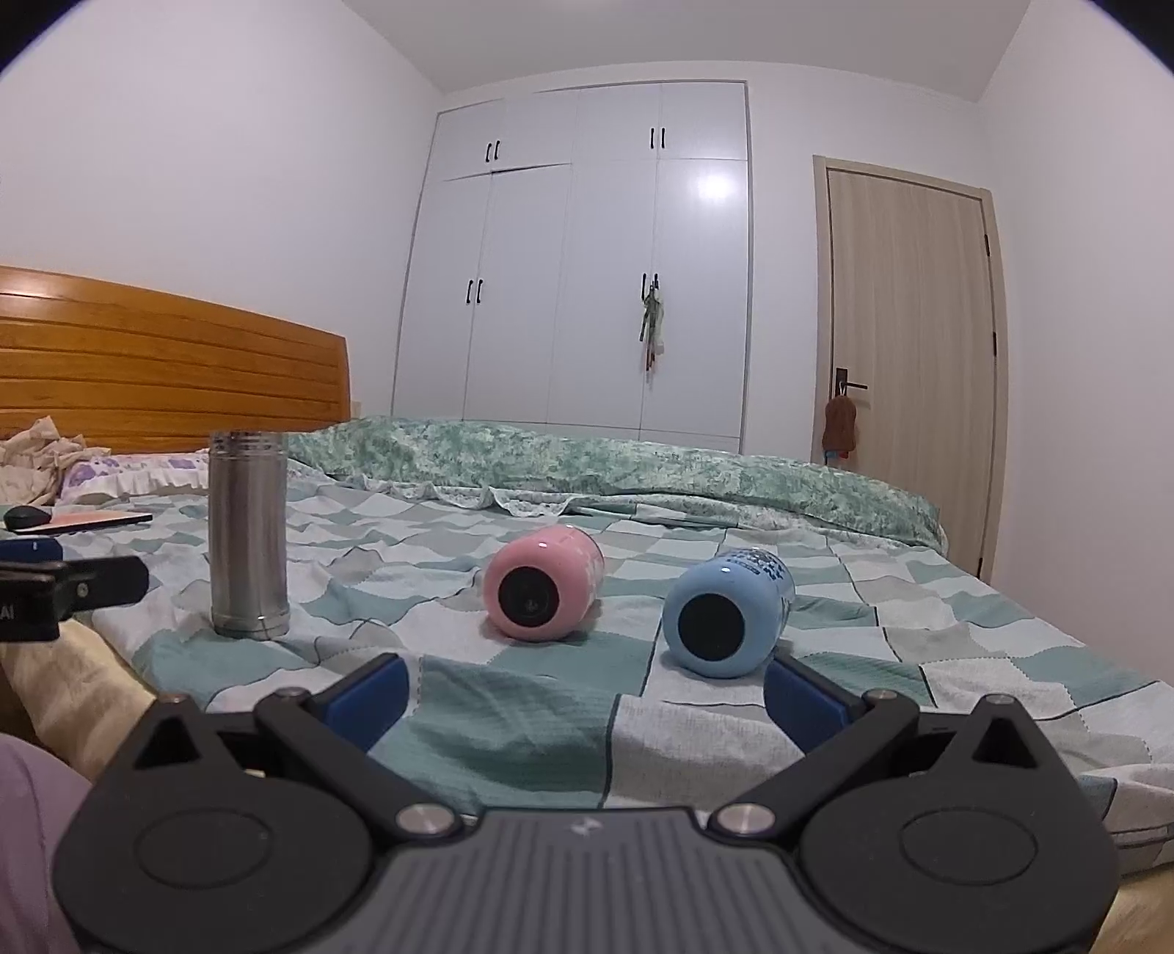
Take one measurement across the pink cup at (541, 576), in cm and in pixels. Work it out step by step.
Physical size ≈ 7.9 cm
Endpoints: (525, 536), (565, 634)
Size in the image = √((565 - 525)² + (634 - 536)²) = 106 px
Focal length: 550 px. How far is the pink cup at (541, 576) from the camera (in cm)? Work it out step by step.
Depth = focal length × physical size / size in the image = 550 × 7.9 / 106 = 41.0 cm
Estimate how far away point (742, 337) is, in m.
2.171
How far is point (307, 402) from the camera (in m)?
1.961
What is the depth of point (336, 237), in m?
2.013
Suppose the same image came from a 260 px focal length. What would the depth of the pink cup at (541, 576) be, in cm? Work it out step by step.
Depth = focal length × physical size / size in the image = 260 × 7.9 / 106 = 19.4 cm
